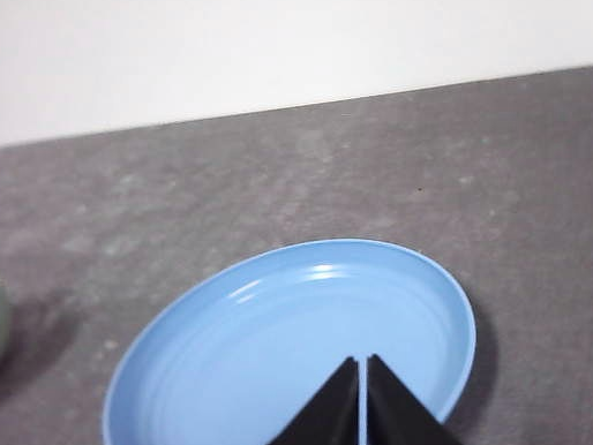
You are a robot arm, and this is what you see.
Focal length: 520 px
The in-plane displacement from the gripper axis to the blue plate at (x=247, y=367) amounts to 6.7 cm left and 10.4 cm down.
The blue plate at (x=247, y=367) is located 19.9 cm from the end effector's fingertips.
